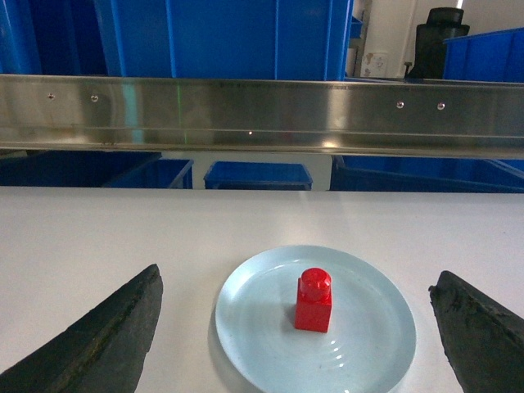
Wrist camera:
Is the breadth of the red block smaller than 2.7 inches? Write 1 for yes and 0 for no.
1

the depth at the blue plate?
Around 12.1 inches.

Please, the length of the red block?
Around 2.4 inches.

